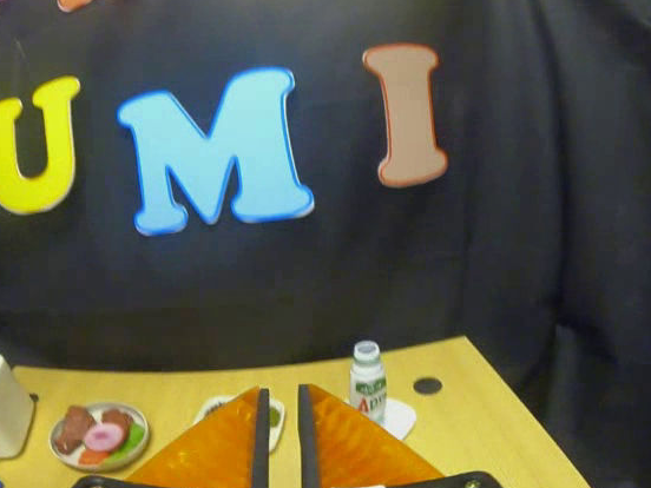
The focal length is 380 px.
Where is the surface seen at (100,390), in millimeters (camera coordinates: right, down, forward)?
(-463, 367, 644)

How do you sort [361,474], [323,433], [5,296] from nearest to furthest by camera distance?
[361,474] → [323,433] → [5,296]

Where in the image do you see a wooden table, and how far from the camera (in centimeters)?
(475, 459), 46.2 centimeters

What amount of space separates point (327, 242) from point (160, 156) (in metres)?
0.351

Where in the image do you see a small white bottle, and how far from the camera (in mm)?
(367,380), 496 mm

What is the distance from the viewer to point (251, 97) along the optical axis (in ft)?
1.995

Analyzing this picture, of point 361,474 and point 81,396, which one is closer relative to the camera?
point 361,474

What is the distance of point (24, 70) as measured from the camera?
1.712ft

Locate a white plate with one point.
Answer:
(276,416)

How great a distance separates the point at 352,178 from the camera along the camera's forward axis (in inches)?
26.40

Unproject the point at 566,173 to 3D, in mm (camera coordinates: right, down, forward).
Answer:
(504, -157, 656)

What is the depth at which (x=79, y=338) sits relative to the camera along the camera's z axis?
26.76 inches

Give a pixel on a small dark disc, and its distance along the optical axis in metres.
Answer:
(427,384), 0.670 metres

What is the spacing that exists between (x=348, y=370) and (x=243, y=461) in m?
0.696

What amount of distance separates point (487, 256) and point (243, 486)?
0.763 m

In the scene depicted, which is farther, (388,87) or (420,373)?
(420,373)

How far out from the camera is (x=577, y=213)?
0.649m

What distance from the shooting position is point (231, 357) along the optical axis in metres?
0.734

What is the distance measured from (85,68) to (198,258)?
1.617 feet

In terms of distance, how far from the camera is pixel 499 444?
0.482m

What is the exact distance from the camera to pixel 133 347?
0.701 m
